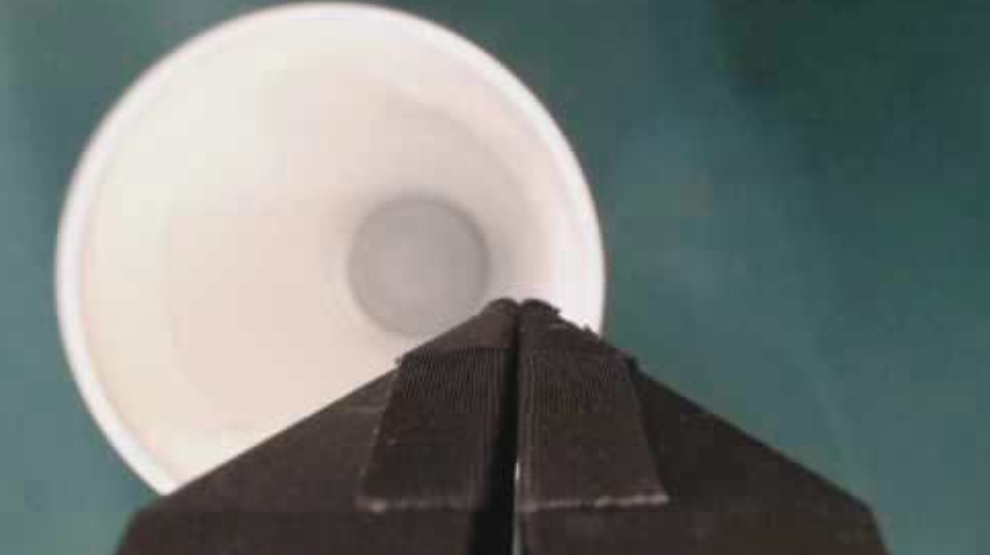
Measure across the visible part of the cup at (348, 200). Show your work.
Real span ≈ 7.8 cm
Endpoints: (59, 309), (554, 123)
Apparent span = √((554 - 59)² + (309 - 123)²) = 529 px
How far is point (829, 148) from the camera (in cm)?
26.3
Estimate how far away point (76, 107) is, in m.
0.273
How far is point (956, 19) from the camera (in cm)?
26.1
